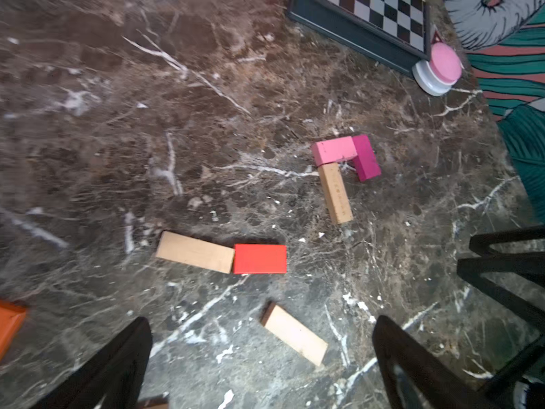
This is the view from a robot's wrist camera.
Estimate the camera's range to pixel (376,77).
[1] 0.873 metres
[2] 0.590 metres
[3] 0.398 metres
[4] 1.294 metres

[3] 0.398 metres

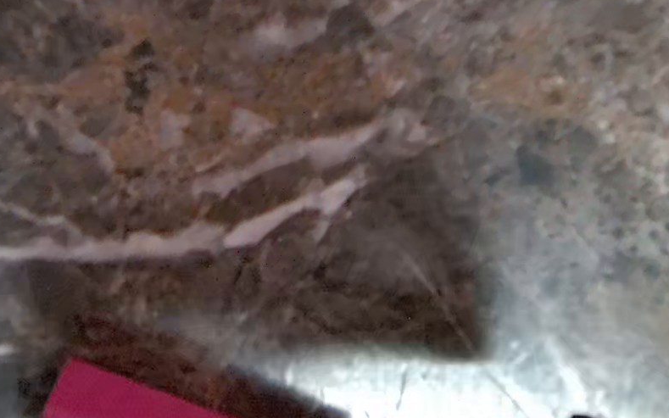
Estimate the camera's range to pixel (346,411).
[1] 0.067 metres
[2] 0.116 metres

[2] 0.116 metres

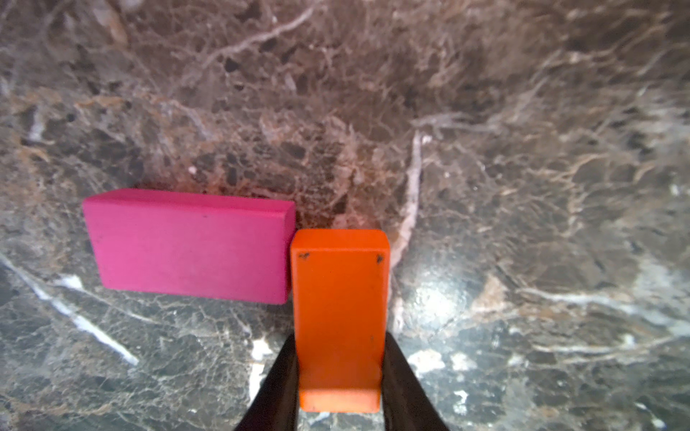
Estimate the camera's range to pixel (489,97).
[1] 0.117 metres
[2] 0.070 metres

[2] 0.070 metres

